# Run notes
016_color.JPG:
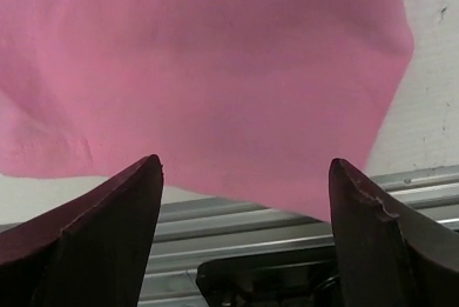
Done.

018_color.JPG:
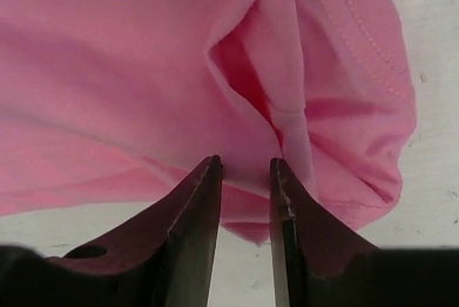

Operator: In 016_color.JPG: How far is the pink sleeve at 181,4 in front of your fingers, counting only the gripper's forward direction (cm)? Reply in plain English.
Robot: I'd say 6.3 cm.
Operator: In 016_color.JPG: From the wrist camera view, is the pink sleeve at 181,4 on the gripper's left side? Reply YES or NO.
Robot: YES
